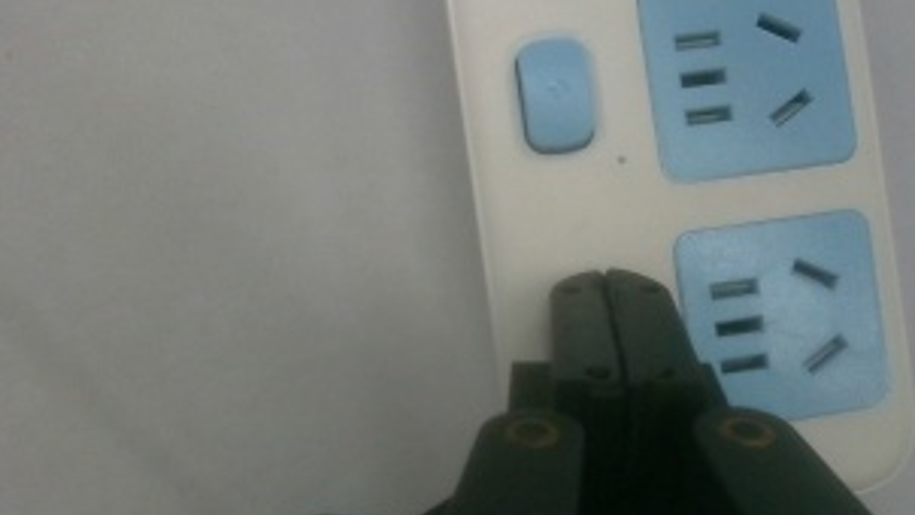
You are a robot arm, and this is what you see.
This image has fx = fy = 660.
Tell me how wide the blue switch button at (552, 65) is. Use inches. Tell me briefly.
Probably around 0.4 inches.
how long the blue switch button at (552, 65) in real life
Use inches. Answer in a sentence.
I make the blue switch button at (552, 65) about 0.7 inches.
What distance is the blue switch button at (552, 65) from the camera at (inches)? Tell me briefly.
Estimated at 4.2 inches.
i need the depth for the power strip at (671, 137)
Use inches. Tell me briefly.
Looks like 4.3 inches.
